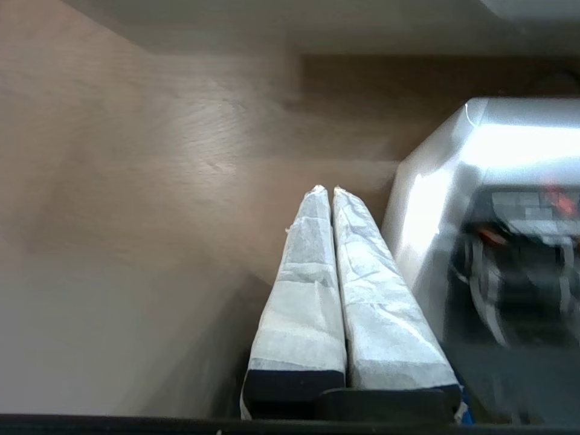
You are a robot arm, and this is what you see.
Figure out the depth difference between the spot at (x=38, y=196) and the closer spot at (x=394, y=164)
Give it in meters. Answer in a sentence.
It's 0.141 m deeper.
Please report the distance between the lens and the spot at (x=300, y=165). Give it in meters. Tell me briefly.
Around 0.858 m.
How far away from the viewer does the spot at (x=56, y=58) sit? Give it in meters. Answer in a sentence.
It's roughly 0.879 m from the lens.
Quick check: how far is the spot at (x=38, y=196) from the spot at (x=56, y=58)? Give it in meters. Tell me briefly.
Best guess: 0.334 m.
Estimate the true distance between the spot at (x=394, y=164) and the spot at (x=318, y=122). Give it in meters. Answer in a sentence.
They're about 0.184 m apart.
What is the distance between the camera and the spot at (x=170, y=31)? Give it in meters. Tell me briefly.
Estimated at 0.831 m.
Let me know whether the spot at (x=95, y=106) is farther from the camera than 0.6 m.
yes
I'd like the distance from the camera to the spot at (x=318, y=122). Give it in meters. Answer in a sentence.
It's 0.830 m away.
